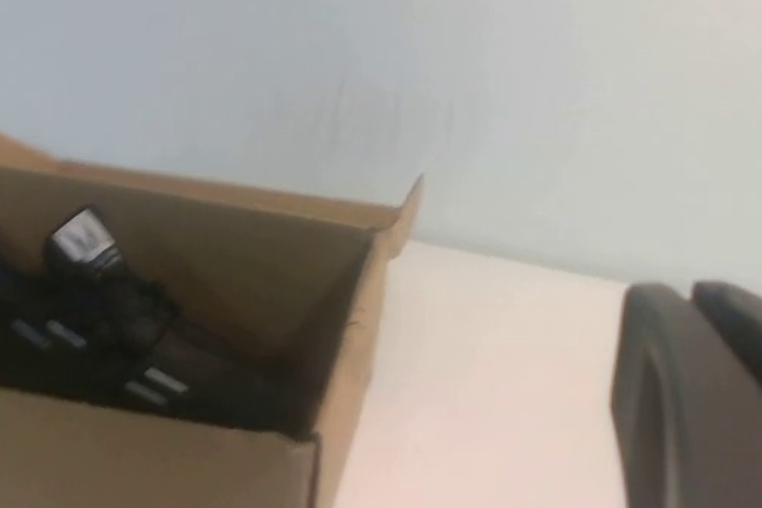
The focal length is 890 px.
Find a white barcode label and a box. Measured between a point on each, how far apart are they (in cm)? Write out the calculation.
White barcode label: at (82, 238), depth ≈ 54.9 cm
Box: at (290, 263), depth ≈ 58.9 cm
Difference across the image ≈ 12.6 cm
Depth difference = 58.9 - 54.9 = 4.0 cm
Distance = √(difference across the image² + depth difference²) = √(12.6² + 4.0²) = 13.2 cm
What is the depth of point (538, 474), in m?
0.56
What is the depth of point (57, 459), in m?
0.40
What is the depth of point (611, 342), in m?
0.70
